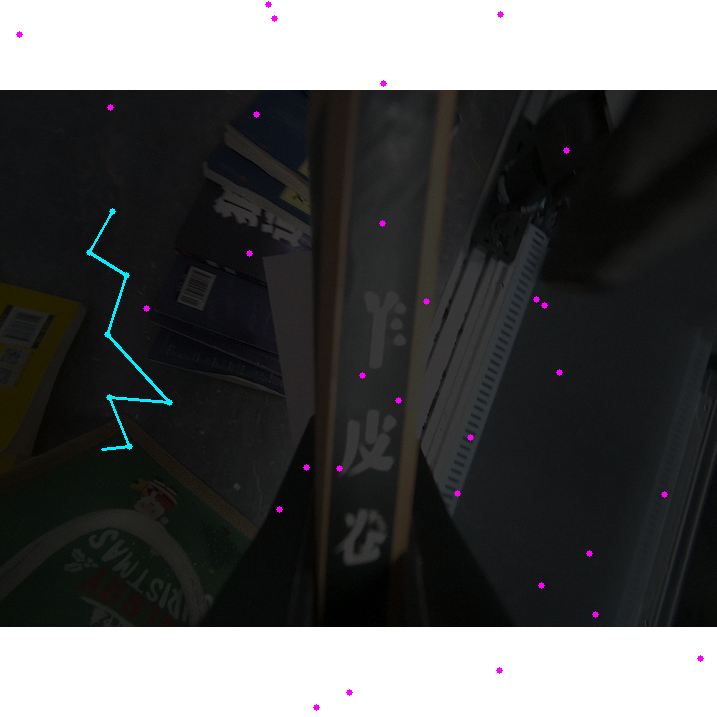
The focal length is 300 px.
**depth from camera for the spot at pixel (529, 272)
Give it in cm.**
The range from the camera to the spot at pixel (529, 272) is 45.3 cm.

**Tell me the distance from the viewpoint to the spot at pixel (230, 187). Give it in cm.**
The camera is separated from the spot at pixel (230, 187) by 30.3 cm.

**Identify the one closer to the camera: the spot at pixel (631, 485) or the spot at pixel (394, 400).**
Of the spot at pixel (631, 485) and the spot at pixel (394, 400), nearest the camera position is the spot at pixel (394, 400).

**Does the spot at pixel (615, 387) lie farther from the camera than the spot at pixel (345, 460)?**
Yes.

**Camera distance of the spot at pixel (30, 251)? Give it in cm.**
The distance from the camera to the spot at pixel (30, 251) is 29.0 cm.

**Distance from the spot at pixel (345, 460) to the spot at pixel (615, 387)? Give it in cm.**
The actual distance between the spot at pixel (615, 387) and the spot at pixel (345, 460) is close to 60.7 cm.

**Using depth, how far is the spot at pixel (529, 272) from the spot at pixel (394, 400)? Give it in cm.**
The vector from the spot at pixel (529, 272) to the spot at pixel (394, 400) has a length of 48.5 cm.

